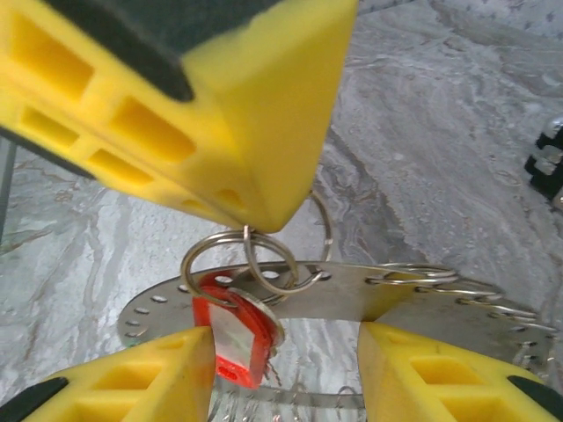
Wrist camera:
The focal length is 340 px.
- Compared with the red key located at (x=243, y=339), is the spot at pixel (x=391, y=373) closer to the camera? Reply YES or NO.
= YES
